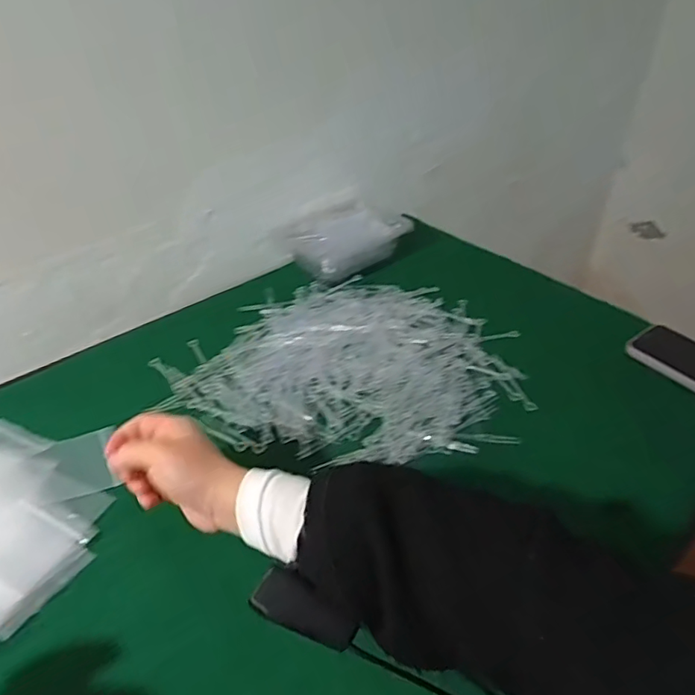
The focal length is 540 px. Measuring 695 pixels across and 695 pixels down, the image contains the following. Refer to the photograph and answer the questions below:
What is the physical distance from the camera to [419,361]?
24.99 inches

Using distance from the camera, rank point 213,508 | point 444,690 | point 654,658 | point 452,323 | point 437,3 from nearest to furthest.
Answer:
point 654,658
point 444,690
point 213,508
point 452,323
point 437,3

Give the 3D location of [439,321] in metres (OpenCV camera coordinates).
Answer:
(0.116, -0.033, 0.688)

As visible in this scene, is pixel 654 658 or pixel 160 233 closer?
pixel 654 658

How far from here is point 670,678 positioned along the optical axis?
0.272 metres

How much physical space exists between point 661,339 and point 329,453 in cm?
42.7

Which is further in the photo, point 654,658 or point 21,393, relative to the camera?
point 21,393

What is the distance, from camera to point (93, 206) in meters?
0.702

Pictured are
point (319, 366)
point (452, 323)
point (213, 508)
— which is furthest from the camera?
point (452, 323)

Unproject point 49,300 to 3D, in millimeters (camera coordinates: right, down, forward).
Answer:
(-356, -57, 650)

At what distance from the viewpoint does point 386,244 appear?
0.802 m

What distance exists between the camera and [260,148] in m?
0.797

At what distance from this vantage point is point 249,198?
2.665ft

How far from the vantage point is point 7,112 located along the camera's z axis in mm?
652

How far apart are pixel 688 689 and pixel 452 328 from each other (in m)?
0.460

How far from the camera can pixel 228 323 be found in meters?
0.707

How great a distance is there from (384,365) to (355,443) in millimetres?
116

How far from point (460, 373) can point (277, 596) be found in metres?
0.346

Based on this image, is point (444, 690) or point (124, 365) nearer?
point (444, 690)

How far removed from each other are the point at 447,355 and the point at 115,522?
0.388m

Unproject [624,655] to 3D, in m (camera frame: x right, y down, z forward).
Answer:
(0.142, 0.158, 0.279)

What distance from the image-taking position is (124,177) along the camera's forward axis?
2.293ft

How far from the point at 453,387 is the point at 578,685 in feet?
1.137
